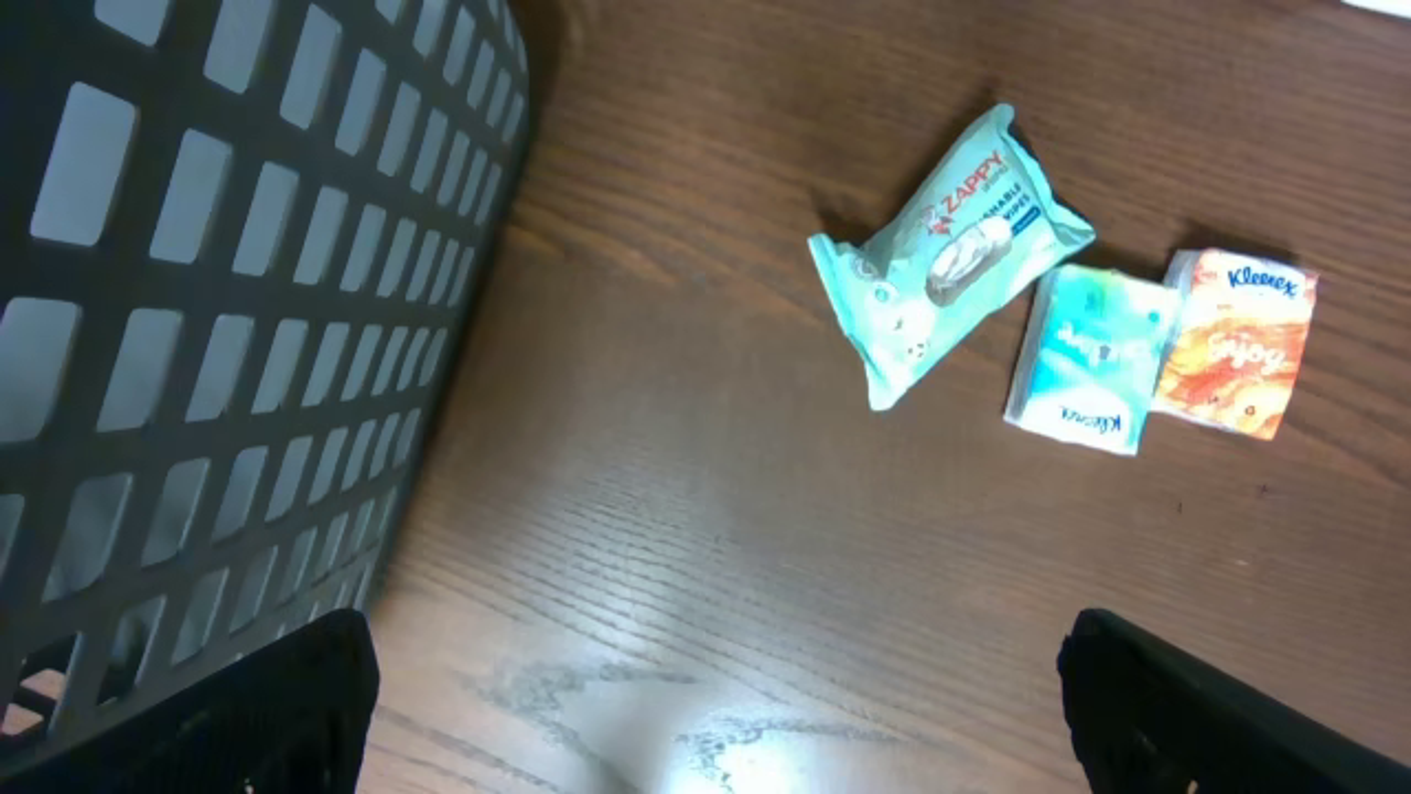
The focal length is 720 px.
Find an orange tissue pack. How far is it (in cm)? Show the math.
Position in the image: (1246, 316)
Opposite edges: (1208, 423), (1249, 256)
Apparent size = sqrt((1249 - 1208)**2 + (423 - 256)**2) = 172 px
Actual size ~ 7.1 cm
Distance from the camera = focal length * actual size / apparent size = 720 * 7.1 / 172 = 29.7 cm
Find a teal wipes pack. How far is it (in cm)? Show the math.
Position in the image: (982, 232)
Opposite edges: (842, 328), (1047, 182)
Apparent size = sqrt((1047 - 842)**2 + (328 - 182)**2) = 252 px
Actual size ~ 10.3 cm
Distance from the camera = focal length * actual size / apparent size = 720 * 10.3 / 252 = 29.4 cm
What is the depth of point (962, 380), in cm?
33.6
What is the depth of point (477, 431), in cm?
35.5
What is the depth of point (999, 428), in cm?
33.5
